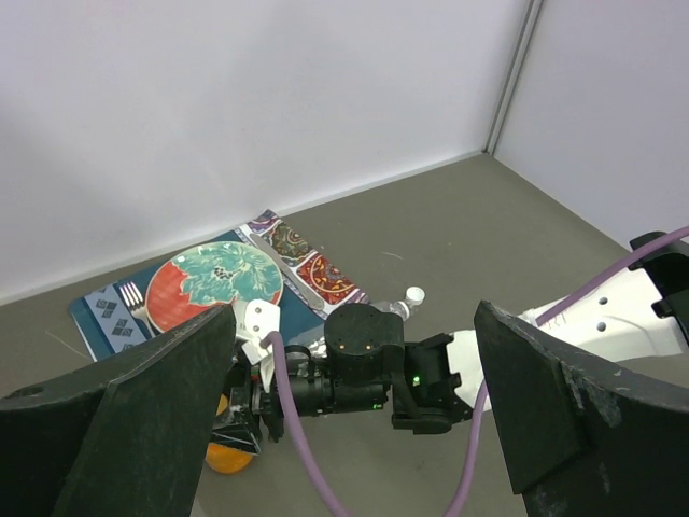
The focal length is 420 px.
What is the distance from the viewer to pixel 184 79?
0.642 meters

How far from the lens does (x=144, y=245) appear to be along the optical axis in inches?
30.95

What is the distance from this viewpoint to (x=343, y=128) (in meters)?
0.856

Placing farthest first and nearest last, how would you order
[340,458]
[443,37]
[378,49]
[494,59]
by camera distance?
[494,59] > [443,37] > [378,49] > [340,458]

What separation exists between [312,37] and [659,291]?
2.061 feet

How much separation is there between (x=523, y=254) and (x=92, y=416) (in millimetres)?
847

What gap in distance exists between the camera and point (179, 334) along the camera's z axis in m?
0.113

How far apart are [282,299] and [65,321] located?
0.345 m

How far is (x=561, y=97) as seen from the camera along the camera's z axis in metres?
0.907

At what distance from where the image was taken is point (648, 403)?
0.066 meters

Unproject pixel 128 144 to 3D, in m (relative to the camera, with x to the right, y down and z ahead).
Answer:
(-0.350, -0.180, 0.659)

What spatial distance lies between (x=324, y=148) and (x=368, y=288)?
314mm

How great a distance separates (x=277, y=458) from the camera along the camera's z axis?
0.535 meters

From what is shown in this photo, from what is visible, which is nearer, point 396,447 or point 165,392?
point 165,392

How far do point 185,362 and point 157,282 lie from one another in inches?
25.54

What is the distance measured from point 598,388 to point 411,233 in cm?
78.3

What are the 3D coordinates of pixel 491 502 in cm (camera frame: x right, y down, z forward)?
(17.4, 29.8, 51.1)

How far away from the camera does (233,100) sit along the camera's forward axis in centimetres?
70.3

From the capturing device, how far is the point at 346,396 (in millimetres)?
401

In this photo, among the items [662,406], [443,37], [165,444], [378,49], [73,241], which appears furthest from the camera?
[443,37]

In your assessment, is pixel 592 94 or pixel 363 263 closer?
pixel 363 263

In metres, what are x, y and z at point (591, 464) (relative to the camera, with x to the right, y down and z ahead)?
(0.047, 0.040, 0.081)

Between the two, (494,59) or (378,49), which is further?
(494,59)
